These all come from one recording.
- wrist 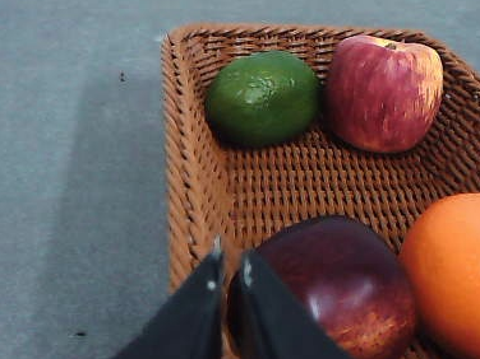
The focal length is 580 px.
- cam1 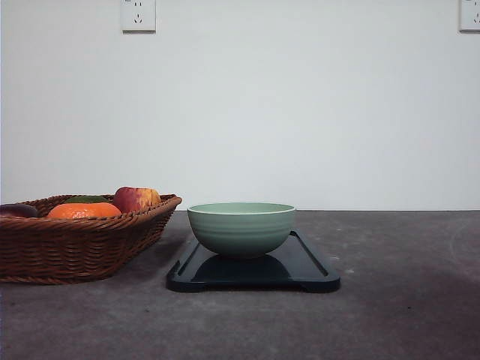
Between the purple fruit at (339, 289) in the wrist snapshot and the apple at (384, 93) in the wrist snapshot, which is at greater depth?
the apple
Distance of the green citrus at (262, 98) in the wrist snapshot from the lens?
approximately 33.6cm
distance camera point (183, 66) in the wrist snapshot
approximately 34.0cm
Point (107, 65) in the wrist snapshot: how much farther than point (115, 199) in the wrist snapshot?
approximately 14.1cm
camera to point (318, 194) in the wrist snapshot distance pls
approximately 33.7cm
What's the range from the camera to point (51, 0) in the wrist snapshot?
approximately 59.1cm
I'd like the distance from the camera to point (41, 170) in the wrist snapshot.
approximately 35.5cm
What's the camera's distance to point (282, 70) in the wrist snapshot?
approximately 34.7cm
